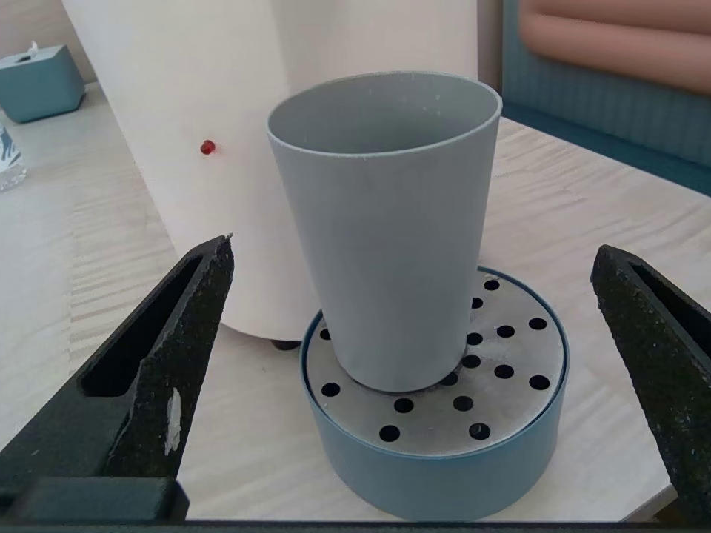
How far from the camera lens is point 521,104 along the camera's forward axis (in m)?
1.352

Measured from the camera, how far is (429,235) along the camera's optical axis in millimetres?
153

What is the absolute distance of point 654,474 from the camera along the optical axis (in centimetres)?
20.8

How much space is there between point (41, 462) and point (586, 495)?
0.211 metres

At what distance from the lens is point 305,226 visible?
0.539 ft

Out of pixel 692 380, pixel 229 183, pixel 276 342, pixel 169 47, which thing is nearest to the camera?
pixel 692 380

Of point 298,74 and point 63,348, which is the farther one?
point 63,348

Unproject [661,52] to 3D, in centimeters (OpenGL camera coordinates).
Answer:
(59.3, 41.6, -92.3)

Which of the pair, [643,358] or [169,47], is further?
[169,47]

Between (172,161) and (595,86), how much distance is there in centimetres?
114.5

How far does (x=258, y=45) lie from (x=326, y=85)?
33 mm

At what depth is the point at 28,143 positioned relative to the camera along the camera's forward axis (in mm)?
732

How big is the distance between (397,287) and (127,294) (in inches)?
11.03

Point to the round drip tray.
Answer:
(435, 459)

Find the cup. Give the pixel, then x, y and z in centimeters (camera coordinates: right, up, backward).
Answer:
(386, 221), at (0.9, 1.3, -14.6)

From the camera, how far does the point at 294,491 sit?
8.76 inches

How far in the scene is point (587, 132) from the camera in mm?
1145

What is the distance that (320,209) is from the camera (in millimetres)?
151

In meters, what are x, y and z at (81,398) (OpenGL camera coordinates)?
(-0.044, -0.021, -0.079)
